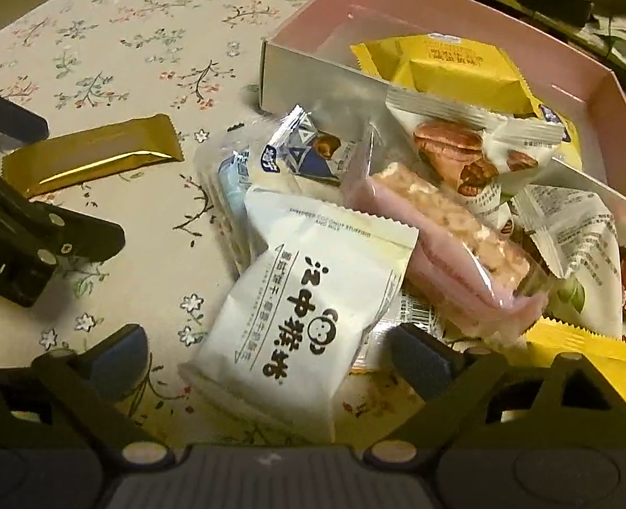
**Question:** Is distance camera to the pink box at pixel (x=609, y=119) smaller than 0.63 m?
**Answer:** Yes

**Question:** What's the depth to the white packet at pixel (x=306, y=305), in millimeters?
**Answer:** 136 mm

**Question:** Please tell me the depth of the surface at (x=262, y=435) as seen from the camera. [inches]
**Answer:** 6 in

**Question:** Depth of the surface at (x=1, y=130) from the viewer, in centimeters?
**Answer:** 19 cm

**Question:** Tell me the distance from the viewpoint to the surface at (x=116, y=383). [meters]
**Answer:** 0.10 m

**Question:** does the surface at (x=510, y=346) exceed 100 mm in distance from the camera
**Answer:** Yes

